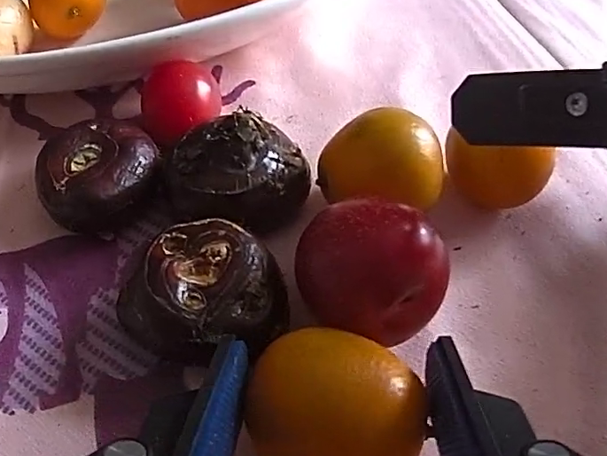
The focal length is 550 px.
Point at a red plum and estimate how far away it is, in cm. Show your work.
Pixel: (370, 269)
Endpoints: (298, 243), (446, 293)
Apparent size = √((446 - 298)² + (293 - 243)²) = 156 px
Actual size ≈ 3.8 cm
Depth = focal length × actual size / apparent size = 550 × 3.8 / 156 = 13.4 cm
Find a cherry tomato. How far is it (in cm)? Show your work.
Pixel: (181, 98)
Endpoints: (143, 119), (212, 73)
Apparent size = √((212 - 143)² + (119 - 73)²) = 83 px
Actual size ≈ 2.8 cm
Depth = focal length × actual size / apparent size = 550 × 2.8 / 83 = 18.6 cm
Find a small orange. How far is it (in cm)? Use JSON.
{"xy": [333, 409], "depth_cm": 10.1}
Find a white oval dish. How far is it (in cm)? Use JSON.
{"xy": [131, 44], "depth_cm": 16.3}
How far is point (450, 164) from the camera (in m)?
0.172
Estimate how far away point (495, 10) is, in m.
0.273
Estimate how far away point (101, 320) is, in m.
0.142
